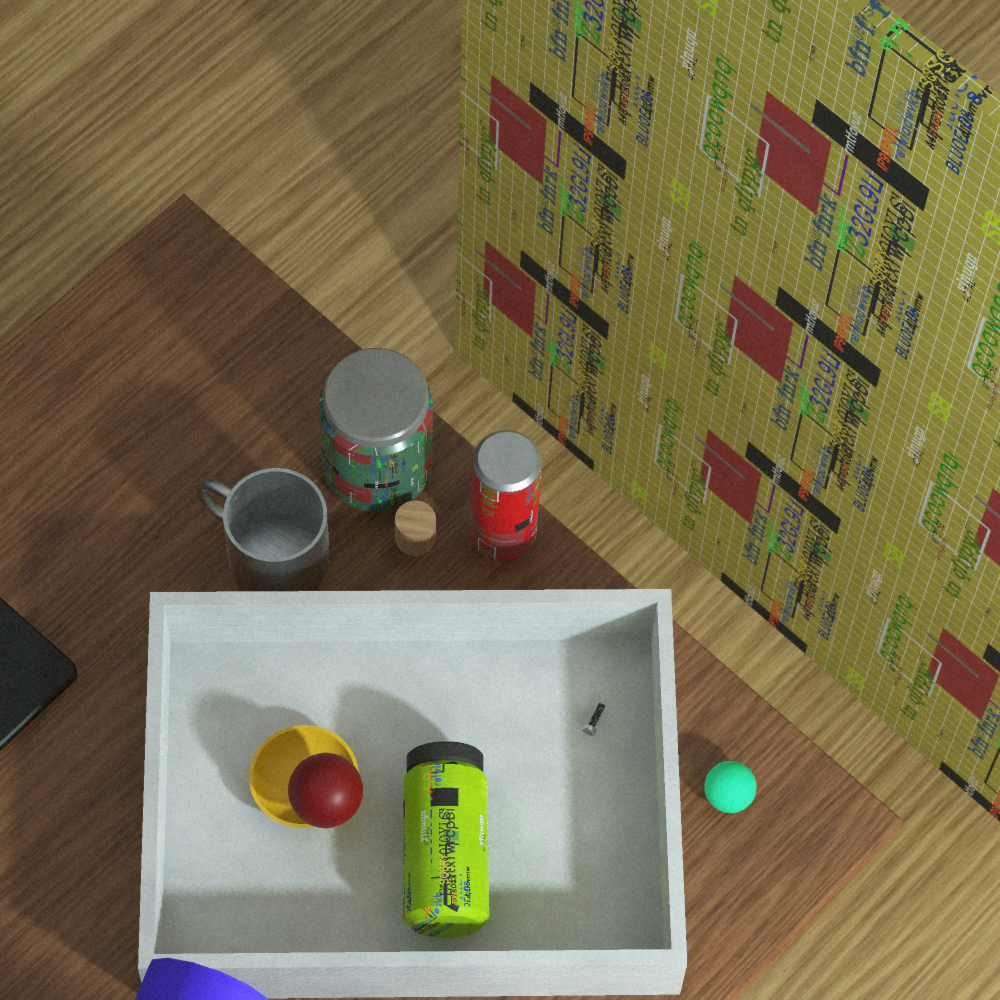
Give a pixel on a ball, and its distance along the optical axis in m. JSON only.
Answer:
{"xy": [325, 790], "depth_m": 2.475}

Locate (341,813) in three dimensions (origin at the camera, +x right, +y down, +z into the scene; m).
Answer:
(-0.119, 0.235, 2.483)

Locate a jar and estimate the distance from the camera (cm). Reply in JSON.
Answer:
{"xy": [445, 840], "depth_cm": 247.0}

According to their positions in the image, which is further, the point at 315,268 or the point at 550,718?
the point at 315,268

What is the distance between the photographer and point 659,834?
100.01 inches

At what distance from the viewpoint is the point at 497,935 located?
2.505 meters

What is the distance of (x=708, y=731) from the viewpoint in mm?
2585

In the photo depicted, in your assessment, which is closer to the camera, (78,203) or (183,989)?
(183,989)

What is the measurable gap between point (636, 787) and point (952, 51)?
1.466 metres

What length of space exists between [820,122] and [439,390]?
0.977 metres

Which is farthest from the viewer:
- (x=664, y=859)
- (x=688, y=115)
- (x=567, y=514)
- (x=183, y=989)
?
(x=567, y=514)

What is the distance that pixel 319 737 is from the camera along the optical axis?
255.6 cm

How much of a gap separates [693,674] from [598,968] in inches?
11.08

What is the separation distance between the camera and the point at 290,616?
2.562 m

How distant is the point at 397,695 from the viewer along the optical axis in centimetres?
258.9

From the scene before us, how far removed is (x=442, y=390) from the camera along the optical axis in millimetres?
3561

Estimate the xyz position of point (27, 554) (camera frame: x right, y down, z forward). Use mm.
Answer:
(-375, 43, 2637)

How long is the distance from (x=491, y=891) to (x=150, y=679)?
305 millimetres

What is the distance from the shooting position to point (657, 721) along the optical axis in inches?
100.58
